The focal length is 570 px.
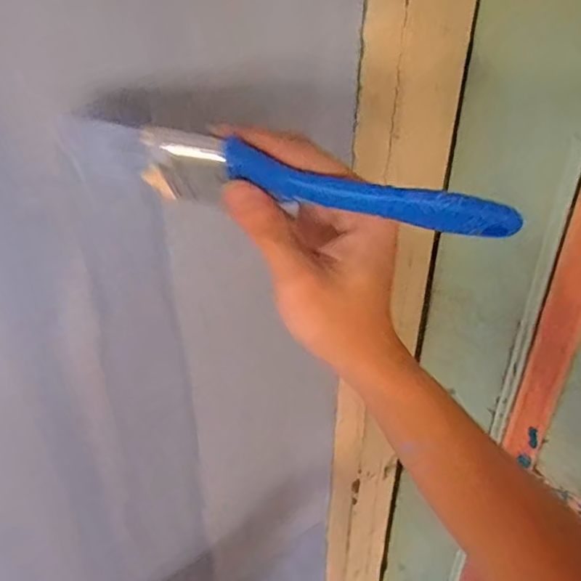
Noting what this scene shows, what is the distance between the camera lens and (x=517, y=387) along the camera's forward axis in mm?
550

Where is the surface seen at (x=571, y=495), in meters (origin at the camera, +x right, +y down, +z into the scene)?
(0.279, 0.204, 0.563)

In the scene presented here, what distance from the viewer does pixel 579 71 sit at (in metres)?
0.394

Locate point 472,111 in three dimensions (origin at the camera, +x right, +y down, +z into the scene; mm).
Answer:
(148, -146, 462)

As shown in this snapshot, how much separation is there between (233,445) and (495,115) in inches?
13.89

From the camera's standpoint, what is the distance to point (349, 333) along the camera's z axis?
0.886 feet

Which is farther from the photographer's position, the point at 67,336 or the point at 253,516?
the point at 253,516

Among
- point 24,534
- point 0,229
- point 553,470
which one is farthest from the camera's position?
point 553,470

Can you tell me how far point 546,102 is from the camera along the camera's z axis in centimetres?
41.7

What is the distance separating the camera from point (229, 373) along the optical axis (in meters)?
0.454

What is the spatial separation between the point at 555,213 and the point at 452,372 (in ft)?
0.664

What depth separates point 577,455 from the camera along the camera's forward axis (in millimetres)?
538

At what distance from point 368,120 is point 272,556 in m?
0.505

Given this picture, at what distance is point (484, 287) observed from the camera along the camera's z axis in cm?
52.6

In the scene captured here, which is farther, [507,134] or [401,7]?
[507,134]

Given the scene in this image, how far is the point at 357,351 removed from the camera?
10.89 inches

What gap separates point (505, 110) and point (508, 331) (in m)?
0.202

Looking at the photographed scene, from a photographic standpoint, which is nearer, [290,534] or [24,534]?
[24,534]

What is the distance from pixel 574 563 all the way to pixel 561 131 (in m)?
0.295

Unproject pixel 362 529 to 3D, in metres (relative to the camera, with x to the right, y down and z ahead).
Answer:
(0.090, 0.300, 0.711)

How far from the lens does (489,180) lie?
1.564 feet

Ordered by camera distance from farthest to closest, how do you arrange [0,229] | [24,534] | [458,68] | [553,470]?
[553,470]
[458,68]
[24,534]
[0,229]

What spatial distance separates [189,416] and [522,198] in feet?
1.064
